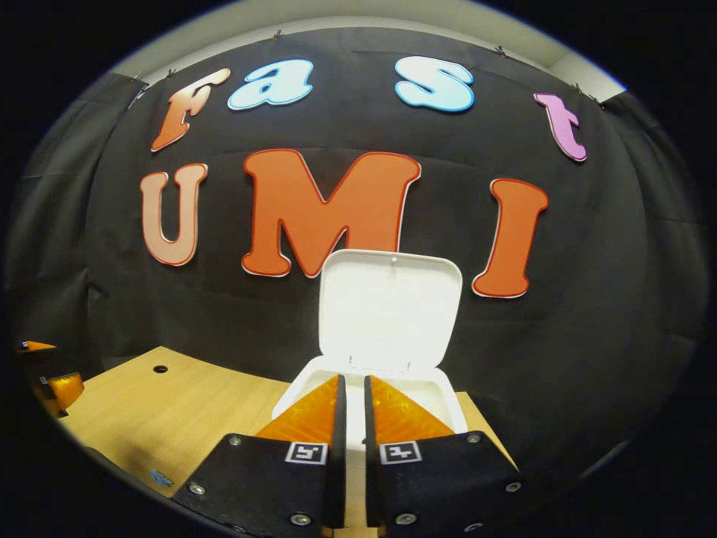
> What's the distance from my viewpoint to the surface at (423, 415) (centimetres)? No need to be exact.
Approximately 9 centimetres.
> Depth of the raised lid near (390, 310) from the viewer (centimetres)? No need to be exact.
Close to 28 centimetres.
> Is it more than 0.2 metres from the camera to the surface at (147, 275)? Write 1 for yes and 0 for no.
1
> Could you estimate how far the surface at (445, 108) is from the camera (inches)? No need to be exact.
That's 14 inches.
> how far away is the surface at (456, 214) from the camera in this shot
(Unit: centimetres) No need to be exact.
Roughly 41 centimetres.
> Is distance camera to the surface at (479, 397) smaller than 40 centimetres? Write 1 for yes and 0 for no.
0
